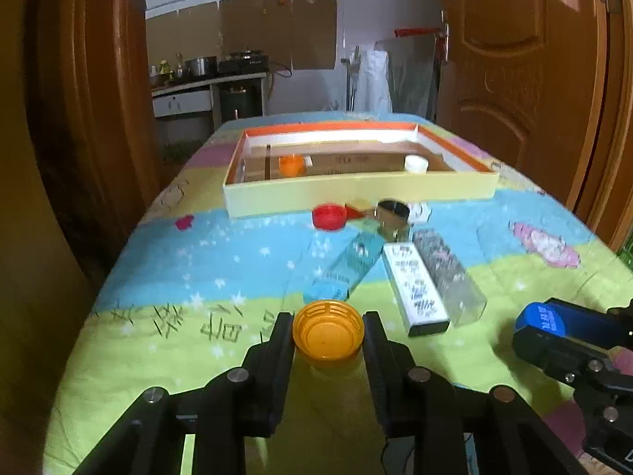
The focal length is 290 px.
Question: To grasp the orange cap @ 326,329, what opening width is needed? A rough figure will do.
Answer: 3 cm

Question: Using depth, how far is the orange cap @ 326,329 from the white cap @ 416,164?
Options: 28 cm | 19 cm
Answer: 28 cm

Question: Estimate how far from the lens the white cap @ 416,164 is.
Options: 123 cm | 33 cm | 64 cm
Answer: 33 cm

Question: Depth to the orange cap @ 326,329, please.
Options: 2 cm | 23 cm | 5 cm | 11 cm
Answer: 11 cm

